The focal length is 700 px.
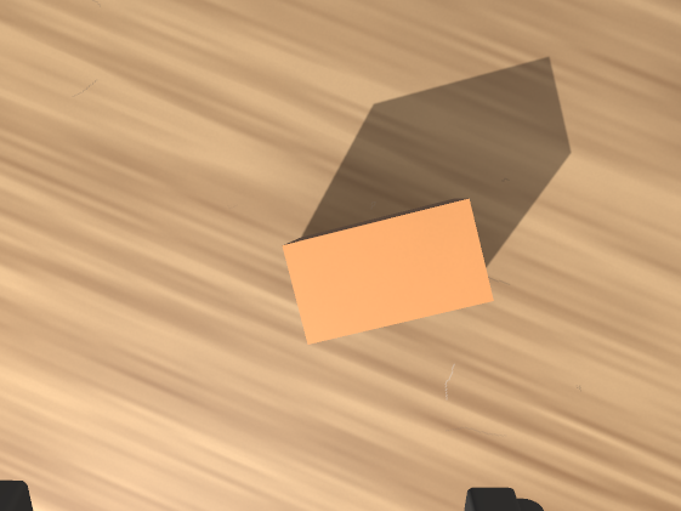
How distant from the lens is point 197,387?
0.740 ft

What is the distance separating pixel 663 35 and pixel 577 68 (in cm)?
2.6

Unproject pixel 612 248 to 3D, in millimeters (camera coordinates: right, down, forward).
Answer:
(82, -2, 213)

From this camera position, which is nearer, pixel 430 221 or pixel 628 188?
pixel 430 221

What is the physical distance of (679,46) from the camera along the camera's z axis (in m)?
0.21

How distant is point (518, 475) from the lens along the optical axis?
22.1 cm

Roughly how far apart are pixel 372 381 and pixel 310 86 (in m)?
0.09

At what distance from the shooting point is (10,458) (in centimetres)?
23.2

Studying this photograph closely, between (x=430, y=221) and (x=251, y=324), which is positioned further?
(x=251, y=324)

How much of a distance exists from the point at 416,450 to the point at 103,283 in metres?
0.11

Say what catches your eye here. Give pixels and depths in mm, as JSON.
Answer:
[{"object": "block", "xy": [387, 270], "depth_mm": 179}]

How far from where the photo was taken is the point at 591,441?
0.716ft

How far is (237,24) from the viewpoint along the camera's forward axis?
0.706ft

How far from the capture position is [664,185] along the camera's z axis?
210mm

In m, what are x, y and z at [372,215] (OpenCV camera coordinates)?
(0.010, -0.012, 0.217)

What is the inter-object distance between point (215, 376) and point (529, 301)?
0.334 feet

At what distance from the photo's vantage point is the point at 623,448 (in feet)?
0.71
